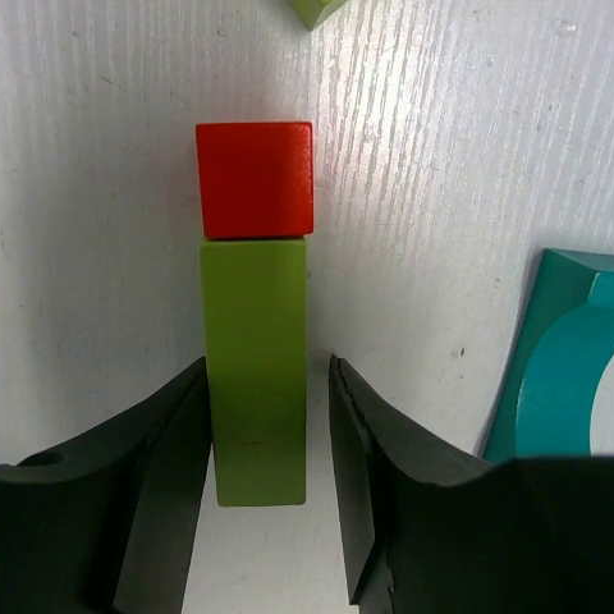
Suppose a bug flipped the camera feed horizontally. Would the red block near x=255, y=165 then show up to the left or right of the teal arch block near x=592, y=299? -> right
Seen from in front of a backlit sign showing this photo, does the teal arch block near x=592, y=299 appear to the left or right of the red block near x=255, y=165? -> right
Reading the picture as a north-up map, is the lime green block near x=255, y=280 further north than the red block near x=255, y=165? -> no
